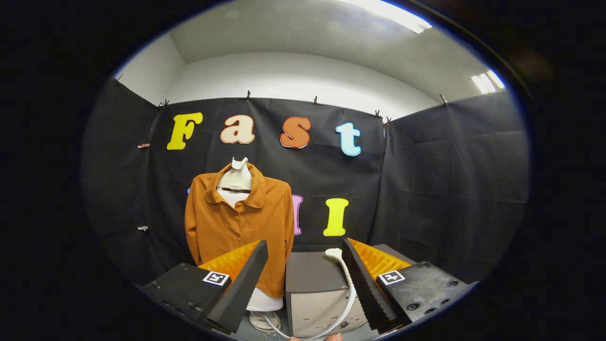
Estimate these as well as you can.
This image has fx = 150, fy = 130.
> Is point column 314, row 138 in front of the square coded marker @ column 216, row 278, as seen from the camera? Reply YES or NO.
NO
> Is point column 421, row 94 in front of point column 374, row 117, as seen from the camera? Reply YES or NO.
NO
> Is point column 349, row 119 in front of point column 422, row 245, as seen from the camera? Reply YES or NO.
NO
> Is point column 366, row 163 in front of point column 241, row 147, as seen from the camera? Reply YES or NO.
NO
> Calculate the distance from point column 422, row 245 to the square coded marker @ column 216, row 278. Report lengths in inches. No need to be exact. Spell it out.
Forty-three inches
